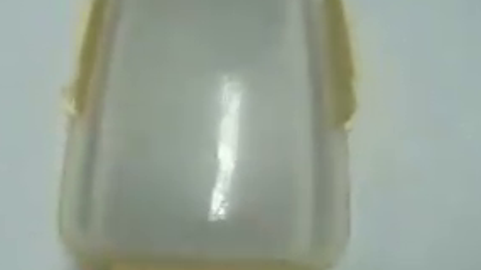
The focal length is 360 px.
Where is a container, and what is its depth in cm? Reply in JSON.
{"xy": [205, 186], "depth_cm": 12.6}
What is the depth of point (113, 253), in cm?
11.8
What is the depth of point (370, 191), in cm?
13.6
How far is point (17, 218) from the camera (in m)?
0.133
